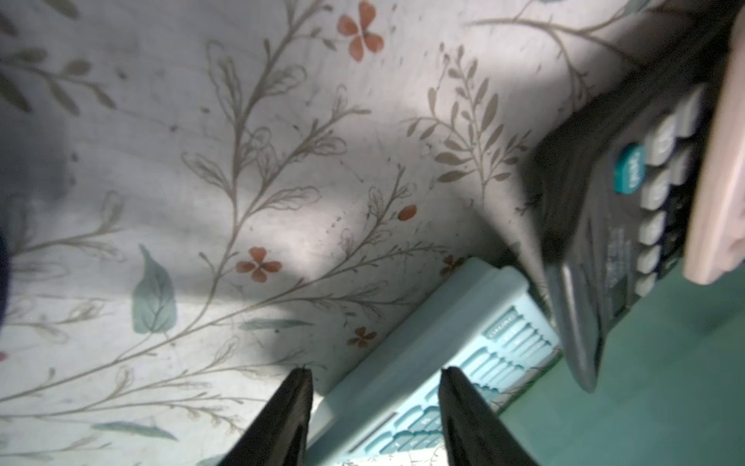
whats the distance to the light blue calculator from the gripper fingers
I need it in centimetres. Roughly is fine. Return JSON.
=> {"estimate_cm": 5}
